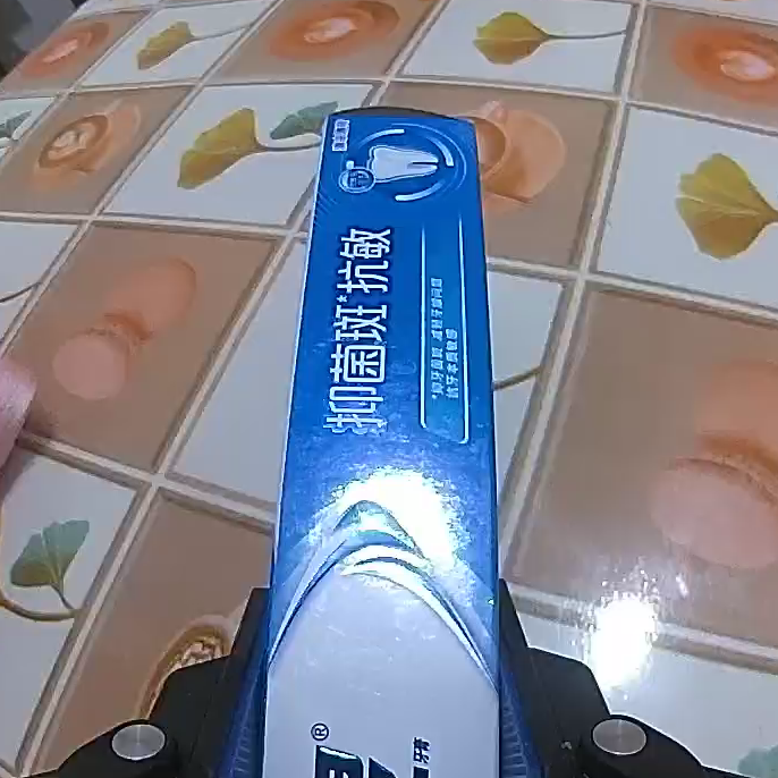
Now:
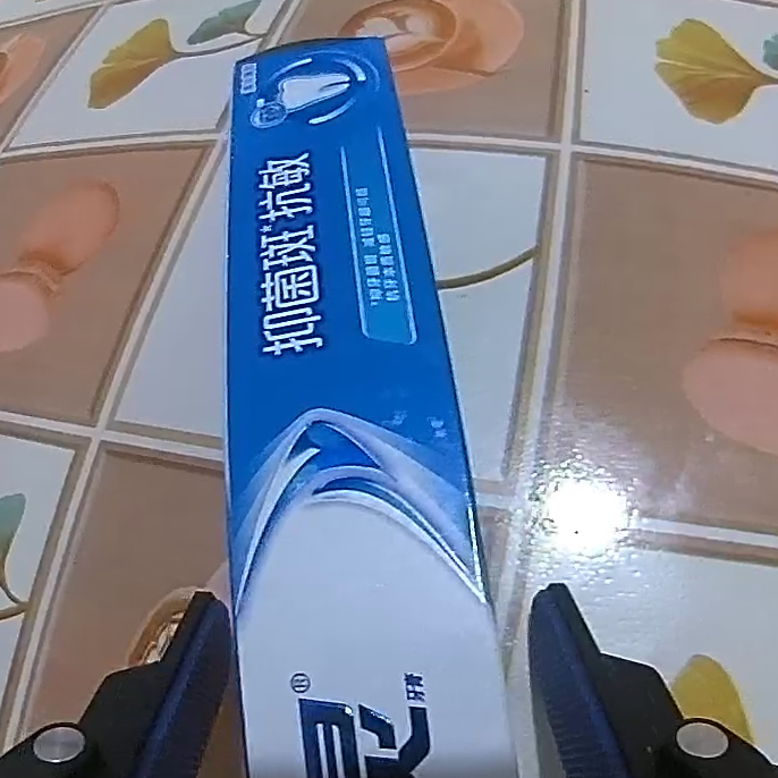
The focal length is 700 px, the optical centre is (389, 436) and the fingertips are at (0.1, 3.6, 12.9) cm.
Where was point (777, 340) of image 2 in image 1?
[738, 464]
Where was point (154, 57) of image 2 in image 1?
[239, 147]
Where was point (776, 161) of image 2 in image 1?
[771, 297]
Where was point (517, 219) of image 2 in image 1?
[527, 340]
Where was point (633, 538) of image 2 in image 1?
[582, 623]
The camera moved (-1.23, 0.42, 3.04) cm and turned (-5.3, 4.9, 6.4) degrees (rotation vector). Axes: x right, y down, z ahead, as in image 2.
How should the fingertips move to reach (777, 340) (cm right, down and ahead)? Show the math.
Match in image 1: (738, 464)
Lens distortion: too large to triangulate
Estimated depth ≈ 13.7 cm
Right of the camera ≈ 8.6 cm
Down from the camera ≈ -2.1 cm
From the fingertips = (right, down, depth) - fingertips = (8.6, -2.1, 13.7) - (0.1, 3.6, 12.9) = (8.5, -5.7, 0.8) cm
Between the fingers? no
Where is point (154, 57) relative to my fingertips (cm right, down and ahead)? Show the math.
Match in image 1: (239, 147)
Lens distortion: too large to triangulate
Estimated depth ≈ 21.8 cm
Right of the camera ≈ -8.6 cm
Down from the camera ≈ -13.9 cm
From the fingertips = (right, down, depth) - fingertips = (-8.6, -13.9, 21.8) - (0.1, 3.6, 12.9) = (-8.7, -17.5, 8.9) cm
Between the fingers? no
